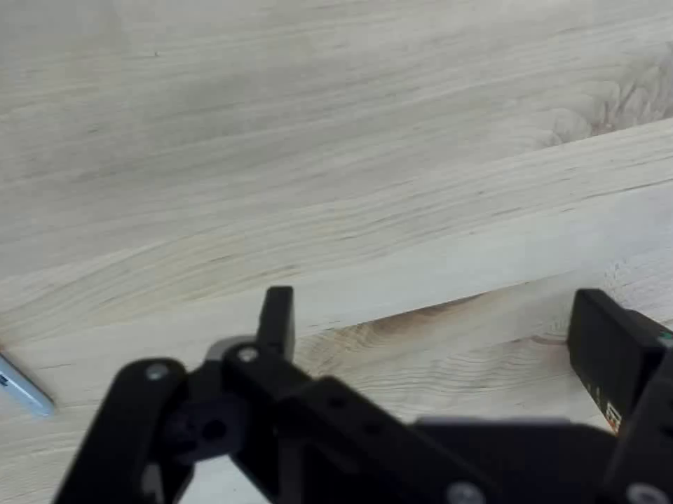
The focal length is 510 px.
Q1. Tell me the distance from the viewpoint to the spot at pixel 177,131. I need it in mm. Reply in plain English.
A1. Measured from the camera, the spot at pixel 177,131 is 268 millimeters away.

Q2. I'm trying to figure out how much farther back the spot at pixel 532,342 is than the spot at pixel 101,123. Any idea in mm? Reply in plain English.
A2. Taking the spot at pixel 101,123 as the reference, the spot at pixel 532,342 is farther away by 88 millimeters.

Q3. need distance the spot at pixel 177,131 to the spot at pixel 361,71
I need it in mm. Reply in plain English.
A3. Straight-line distance, the spot at pixel 177,131 to the spot at pixel 361,71: 101 millimeters.

